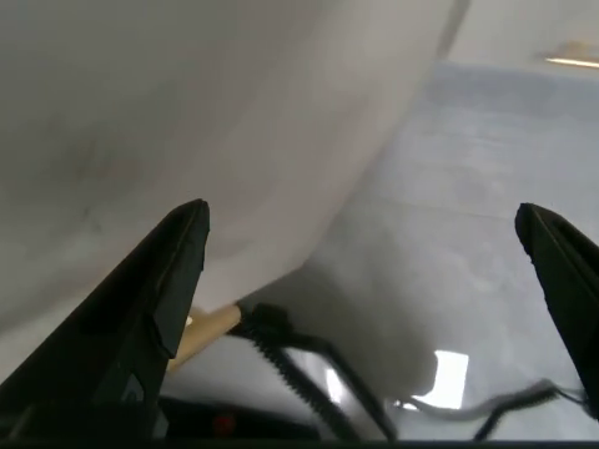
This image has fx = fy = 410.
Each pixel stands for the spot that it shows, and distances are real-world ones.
[request] How much distance lies between pixel (374, 197) and pixel (549, 182), point to point? Roughly is fine. Write numbers in words.
[reply] Thirty-three centimetres
[request] Kindly provide the distance between pixel (567, 422) and pixel (554, 424). Roughly is fine. Write numbers in words.
[reply] Two centimetres
[request] At what distance from the camera does pixel (449, 391) appear? Roughly is fine. Write numbers in words.
[reply] Seventy-seven centimetres
[request] From this vantage point, how far off is pixel (374, 197)? Roughly is fine. Write numbers in words.
[reply] Seventy-nine centimetres
[request] From the camera, how far is pixel (554, 424)? Roughly is fine. Write numbers in words.
[reply] Seventy-three centimetres
[request] how far away is pixel (567, 422) from the camera in this shot
Roughly is fine. Write numbers in words.
[reply] Seventy-two centimetres
[request] Please tell me the depth of pixel (563, 382) as seen from the camera. Roughly is fine. Write numbers in words.
[reply] Seventy-three centimetres
